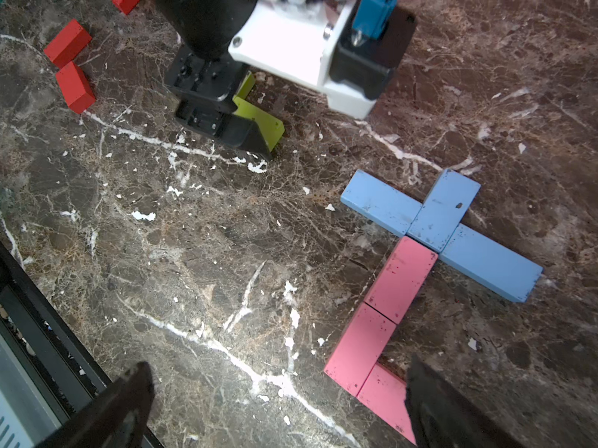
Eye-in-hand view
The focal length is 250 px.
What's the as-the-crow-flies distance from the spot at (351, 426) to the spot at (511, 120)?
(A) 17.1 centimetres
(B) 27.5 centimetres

B

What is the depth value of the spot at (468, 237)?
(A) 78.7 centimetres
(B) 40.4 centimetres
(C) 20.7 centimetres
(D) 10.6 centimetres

C

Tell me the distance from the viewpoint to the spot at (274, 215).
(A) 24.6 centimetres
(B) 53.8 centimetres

A

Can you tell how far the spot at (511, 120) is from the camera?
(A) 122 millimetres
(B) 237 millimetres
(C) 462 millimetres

B

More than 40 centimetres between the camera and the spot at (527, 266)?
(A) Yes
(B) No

B

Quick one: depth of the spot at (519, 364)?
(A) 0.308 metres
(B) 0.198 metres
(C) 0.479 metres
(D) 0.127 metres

B

